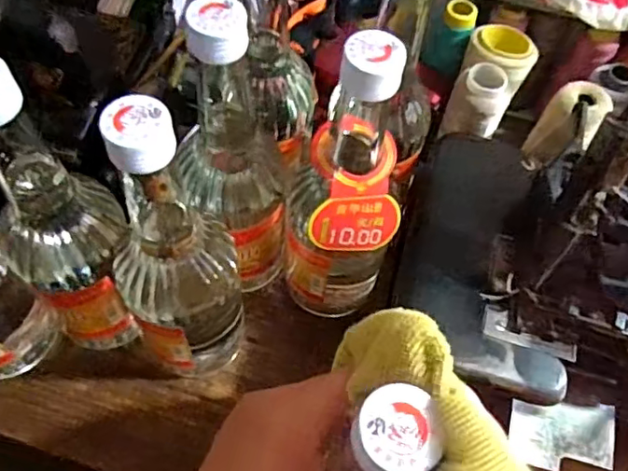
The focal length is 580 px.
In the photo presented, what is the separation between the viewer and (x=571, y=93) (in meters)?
0.440

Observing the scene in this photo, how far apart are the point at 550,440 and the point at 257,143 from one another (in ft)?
0.928

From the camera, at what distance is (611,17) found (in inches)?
18.33

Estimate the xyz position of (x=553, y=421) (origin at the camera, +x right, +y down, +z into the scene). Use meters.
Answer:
(0.167, 0.130, 0.403)

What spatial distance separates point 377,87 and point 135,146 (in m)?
0.114

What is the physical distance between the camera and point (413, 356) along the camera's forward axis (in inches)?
7.99

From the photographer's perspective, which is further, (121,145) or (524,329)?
(524,329)

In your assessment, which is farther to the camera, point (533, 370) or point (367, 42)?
point (533, 370)

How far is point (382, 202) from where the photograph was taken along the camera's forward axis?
1.122 feet

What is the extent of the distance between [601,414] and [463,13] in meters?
0.330

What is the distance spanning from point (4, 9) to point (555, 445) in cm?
44.4

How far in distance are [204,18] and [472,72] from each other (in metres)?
0.244

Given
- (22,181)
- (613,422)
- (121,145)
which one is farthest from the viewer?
(613,422)

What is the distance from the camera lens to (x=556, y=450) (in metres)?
0.393

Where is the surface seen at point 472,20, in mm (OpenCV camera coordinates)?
(132, -179, 484)

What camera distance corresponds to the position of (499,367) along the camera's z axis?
1.112 ft

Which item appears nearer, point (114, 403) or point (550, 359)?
point (550, 359)

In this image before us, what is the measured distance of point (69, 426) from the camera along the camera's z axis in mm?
420

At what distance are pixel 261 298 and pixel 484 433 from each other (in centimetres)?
31.5

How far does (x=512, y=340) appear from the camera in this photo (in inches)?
13.70

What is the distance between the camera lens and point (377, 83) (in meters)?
0.270

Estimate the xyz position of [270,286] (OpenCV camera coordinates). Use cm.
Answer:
(-3.7, 4.3, 48.0)

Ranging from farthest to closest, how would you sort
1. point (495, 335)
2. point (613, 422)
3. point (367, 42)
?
1. point (613, 422)
2. point (495, 335)
3. point (367, 42)
